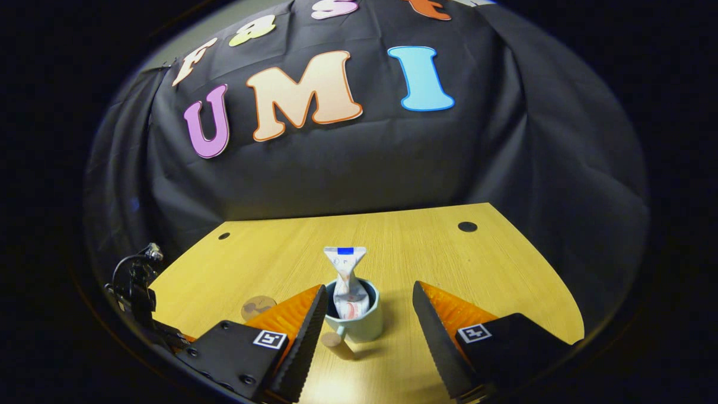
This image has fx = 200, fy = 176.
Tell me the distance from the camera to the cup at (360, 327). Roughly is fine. 171 mm
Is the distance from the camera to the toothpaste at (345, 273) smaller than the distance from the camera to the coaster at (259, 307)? yes
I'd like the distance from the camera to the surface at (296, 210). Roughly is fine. 657 mm
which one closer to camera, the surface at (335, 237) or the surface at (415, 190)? the surface at (335, 237)
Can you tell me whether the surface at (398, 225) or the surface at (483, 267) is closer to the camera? the surface at (483, 267)
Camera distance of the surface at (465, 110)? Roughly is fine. 456 mm
